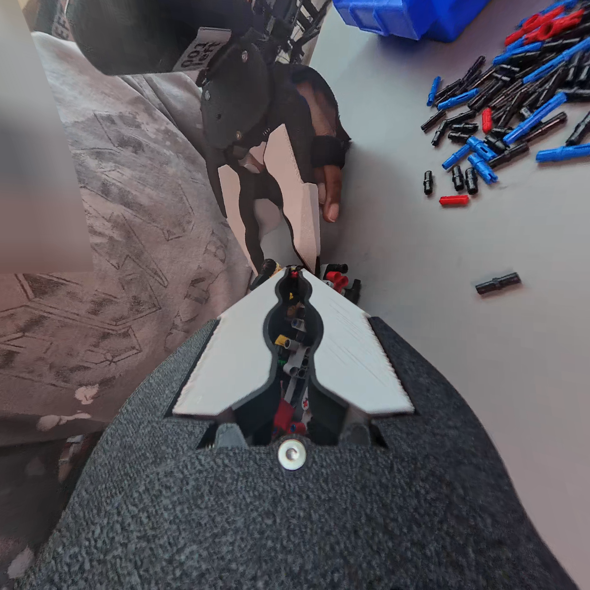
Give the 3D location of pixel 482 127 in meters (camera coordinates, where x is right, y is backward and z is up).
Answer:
(0.113, -0.150, 0.101)

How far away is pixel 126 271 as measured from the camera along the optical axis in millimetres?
276

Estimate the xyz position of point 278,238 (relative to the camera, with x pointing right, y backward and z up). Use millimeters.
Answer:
(-22, -320, 73)

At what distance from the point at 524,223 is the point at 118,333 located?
1.145 ft

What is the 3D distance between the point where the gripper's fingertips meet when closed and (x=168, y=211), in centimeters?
23.7

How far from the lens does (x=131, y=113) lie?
30.1 centimetres

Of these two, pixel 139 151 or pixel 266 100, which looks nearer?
pixel 266 100

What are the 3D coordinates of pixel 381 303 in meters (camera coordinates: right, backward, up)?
(0.057, -0.163, -0.005)

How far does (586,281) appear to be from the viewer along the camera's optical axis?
0.308 feet

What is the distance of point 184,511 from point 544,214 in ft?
0.543

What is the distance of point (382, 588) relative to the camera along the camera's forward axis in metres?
0.037

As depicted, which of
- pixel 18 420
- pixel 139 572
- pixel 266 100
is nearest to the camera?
pixel 139 572

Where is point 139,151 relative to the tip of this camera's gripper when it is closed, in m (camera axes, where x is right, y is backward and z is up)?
(-0.185, -0.141, 0.157)

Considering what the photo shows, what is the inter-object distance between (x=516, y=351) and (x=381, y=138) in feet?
0.673

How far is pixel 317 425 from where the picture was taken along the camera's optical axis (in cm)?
15.7

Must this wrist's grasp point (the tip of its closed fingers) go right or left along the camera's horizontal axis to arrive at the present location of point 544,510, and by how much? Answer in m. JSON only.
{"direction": "right", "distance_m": 0.083}

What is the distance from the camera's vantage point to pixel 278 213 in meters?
0.252

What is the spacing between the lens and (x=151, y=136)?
1.021ft

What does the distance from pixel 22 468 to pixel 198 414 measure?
13.60 inches

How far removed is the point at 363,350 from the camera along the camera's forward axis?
8.2 centimetres

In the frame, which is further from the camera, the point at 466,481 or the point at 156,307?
the point at 156,307

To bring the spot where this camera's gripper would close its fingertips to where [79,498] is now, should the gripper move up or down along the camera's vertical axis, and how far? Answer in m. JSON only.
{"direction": "down", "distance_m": 0.054}

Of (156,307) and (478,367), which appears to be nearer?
(478,367)

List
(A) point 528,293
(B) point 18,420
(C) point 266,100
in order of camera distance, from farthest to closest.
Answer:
(B) point 18,420 > (C) point 266,100 > (A) point 528,293

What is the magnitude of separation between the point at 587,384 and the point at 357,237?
0.150m

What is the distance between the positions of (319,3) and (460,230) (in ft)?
16.913

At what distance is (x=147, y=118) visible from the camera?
312 millimetres
